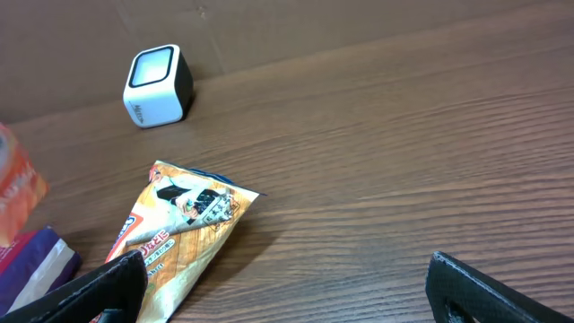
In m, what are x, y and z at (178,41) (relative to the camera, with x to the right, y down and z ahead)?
(-0.204, -0.228, 0.556)

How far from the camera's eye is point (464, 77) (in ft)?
1.236

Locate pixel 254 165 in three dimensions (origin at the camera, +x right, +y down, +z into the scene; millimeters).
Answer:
(-35, 6, 340)

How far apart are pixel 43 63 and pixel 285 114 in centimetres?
54.6

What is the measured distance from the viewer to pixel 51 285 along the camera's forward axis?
0.254 meters

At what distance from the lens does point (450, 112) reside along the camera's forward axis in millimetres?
330

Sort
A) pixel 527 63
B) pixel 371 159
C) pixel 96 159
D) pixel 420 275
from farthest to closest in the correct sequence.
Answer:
1. pixel 96 159
2. pixel 527 63
3. pixel 371 159
4. pixel 420 275

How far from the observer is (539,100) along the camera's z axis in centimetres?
30.9

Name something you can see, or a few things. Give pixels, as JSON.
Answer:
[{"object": "small orange packet", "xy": [18, 183]}]

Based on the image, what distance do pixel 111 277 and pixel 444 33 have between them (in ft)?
1.883

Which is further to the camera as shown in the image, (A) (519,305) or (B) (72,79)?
(B) (72,79)

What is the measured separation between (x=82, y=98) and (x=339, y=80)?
56.6 centimetres

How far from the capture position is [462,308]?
77mm

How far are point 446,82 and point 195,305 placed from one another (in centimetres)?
38.5

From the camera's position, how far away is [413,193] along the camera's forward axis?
258 mm

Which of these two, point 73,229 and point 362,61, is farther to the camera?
point 362,61

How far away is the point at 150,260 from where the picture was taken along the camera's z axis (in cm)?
20.5

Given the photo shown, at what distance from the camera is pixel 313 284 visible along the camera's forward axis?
217 millimetres
